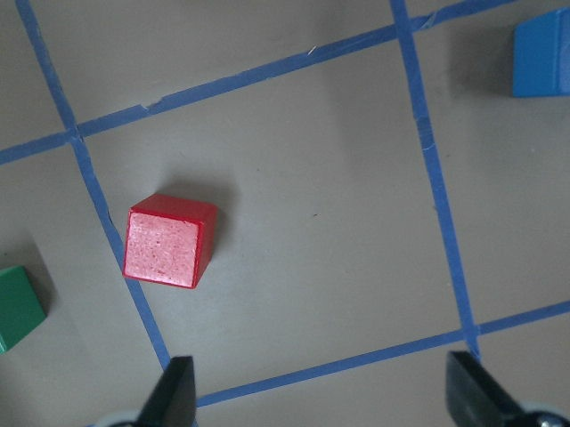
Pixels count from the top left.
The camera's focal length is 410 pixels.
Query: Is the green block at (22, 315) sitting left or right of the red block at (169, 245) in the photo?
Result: left
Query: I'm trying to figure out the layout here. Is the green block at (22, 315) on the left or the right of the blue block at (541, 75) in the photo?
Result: left
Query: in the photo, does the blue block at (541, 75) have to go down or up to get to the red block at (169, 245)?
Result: down
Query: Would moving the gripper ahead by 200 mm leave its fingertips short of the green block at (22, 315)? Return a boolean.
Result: false
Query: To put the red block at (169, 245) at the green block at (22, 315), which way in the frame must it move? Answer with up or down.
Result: down
